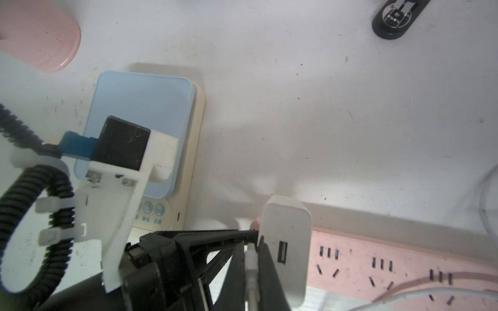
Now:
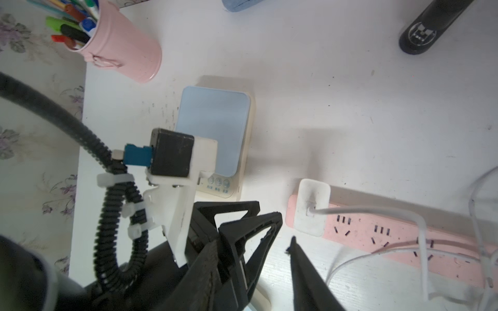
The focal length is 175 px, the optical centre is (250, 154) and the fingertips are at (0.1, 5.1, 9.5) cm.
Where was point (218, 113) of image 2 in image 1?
[148, 106]
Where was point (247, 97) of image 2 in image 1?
[191, 85]
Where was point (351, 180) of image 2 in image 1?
[333, 193]
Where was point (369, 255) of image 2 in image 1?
[369, 306]
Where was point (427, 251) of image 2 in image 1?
[444, 292]
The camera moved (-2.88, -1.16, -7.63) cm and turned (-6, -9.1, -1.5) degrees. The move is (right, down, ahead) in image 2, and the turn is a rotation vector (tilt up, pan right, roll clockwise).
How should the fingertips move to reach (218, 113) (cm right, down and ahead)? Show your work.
Same point in image 1: (148, 106)
Lens distortion: small
With the camera's turn undone = (148, 106) rotated by (6, 9.1, 1.5) degrees = (181, 88)
Parallax in x = 181 − 218 = -37 px
Pixels from centre = 181 − 250 = -69 px
Depth = (focal length × move right − pixels from centre × move ahead) / parallax = (175 × (-2.88) − (-69) × (-7.63)) / (-37) = (-504 − 526.47) / (-37) = -1030.47 / (-37) = 27.9 cm
Right of the camera ≈ -5.2 cm
Down from the camera ≈ -6.1 cm
Offset = (right, down, depth) − fingertips = (-5.2, -6.1, 27.9) − (0.1, 5.1, 9.5) = (-5.3, -11.2, 18.4) cm
If I closed now, would that point be between the fingertips? no
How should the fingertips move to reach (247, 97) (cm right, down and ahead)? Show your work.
Same point in image 1: (191, 85)
Lens distortion: small
With the camera's turn undone = (191, 85) rotated by (6, 9.1, 1.5) degrees = (221, 65)
Parallax in y = 65 − 97 = -32 px
Pixels from centre = 65 − 154 = -89 px
Depth = (focal length × move down − pixels from centre × move ahead) / parallax = (175 × (-1.16) − (-89) × (-7.63)) / (-32) = (-203 − 679.07) / (-32) = -882.07 / (-32) = 27.6 cm
Right of the camera ≈ -0.4 cm
Down from the camera ≈ -8.4 cm
Offset = (right, down, depth) − fingertips = (-0.4, -8.4, 27.6) − (0.1, 5.1, 9.5) = (-0.5, -13.5, 18.1) cm
If I closed now, would that point be between the fingertips? no
